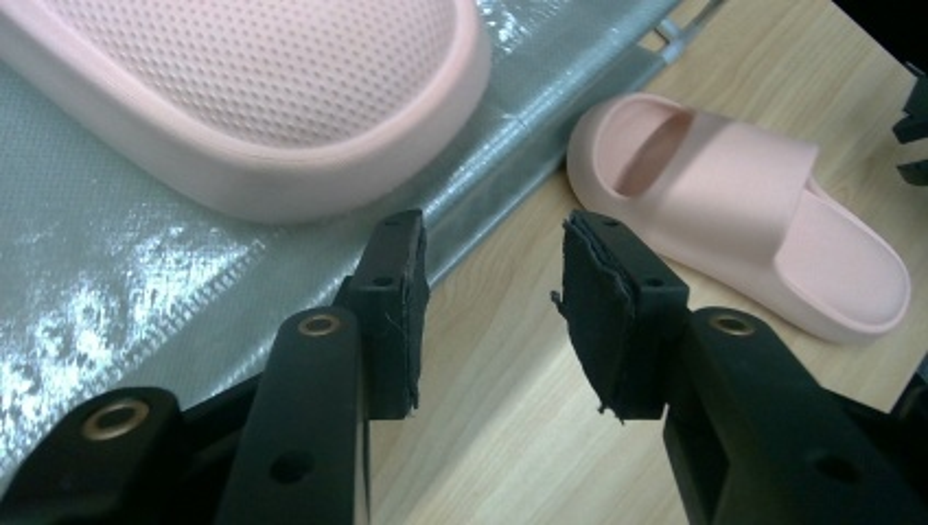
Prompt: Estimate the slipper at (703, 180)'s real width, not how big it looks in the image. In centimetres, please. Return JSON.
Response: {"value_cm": 9.5}

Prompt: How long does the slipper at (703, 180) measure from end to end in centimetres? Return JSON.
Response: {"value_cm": 25.2}

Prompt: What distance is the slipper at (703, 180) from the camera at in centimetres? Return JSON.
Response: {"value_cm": 27.6}

